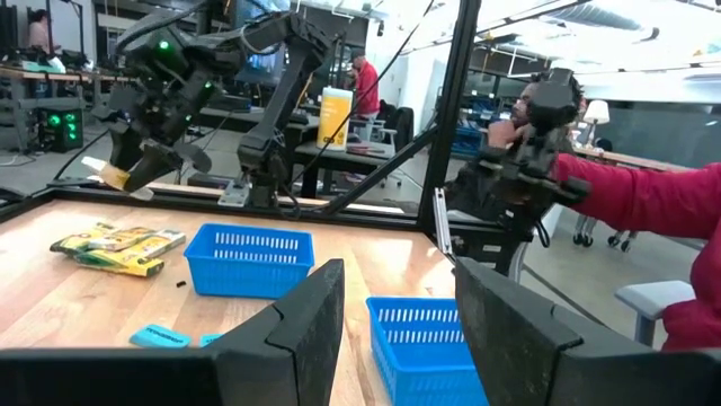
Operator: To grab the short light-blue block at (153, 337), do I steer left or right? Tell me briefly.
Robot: Hmm, left.
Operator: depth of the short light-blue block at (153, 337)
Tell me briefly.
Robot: It's roughly 34.5cm from the lens.
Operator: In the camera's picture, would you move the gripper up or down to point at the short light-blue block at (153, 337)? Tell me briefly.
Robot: That's a move down.
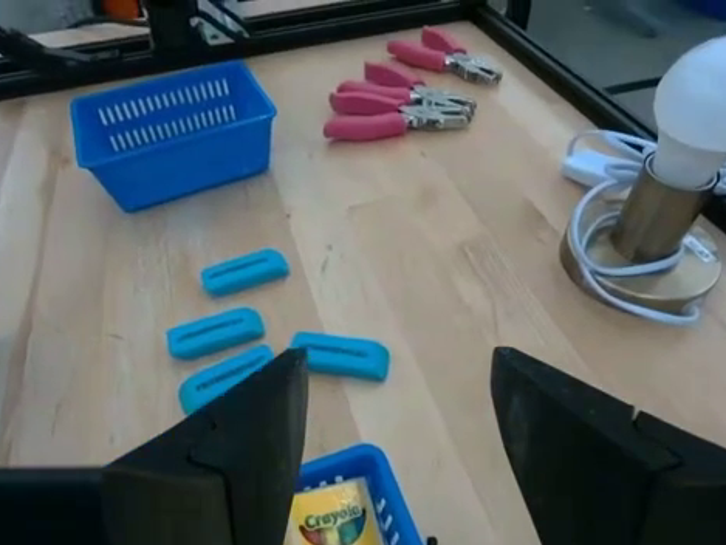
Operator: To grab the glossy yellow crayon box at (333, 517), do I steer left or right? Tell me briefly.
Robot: Hmm, left.
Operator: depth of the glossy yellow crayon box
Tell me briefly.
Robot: It's roughly 19.8cm from the lens.
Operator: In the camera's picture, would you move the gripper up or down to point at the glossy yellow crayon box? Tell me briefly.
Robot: That's a move down.
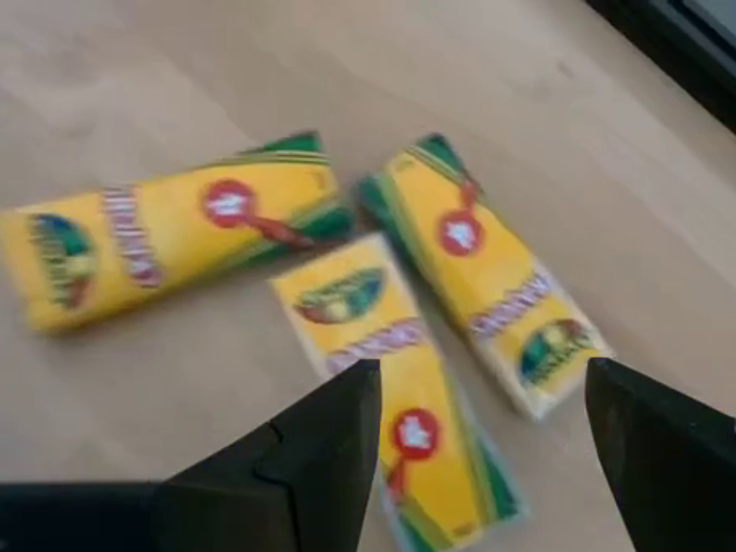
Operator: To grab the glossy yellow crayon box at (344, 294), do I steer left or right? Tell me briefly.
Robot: Hmm, left.
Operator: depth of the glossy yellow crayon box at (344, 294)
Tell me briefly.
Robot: It's roughly 15.6cm from the lens.
